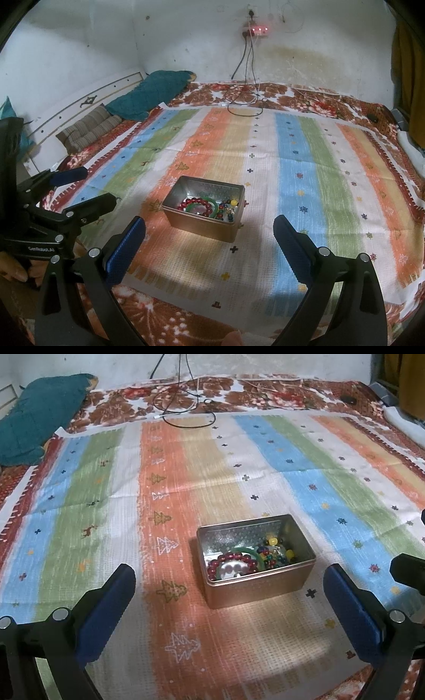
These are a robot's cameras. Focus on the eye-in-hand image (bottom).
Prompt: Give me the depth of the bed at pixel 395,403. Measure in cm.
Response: 86.6cm.

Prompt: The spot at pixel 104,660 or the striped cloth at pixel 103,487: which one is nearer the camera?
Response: The spot at pixel 104,660.

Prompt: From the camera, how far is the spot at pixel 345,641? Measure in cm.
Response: 24.2cm.

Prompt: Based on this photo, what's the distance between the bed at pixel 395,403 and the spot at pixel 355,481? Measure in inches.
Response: 36.9in.

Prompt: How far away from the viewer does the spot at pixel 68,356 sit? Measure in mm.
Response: 739mm.

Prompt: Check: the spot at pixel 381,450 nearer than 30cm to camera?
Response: No.

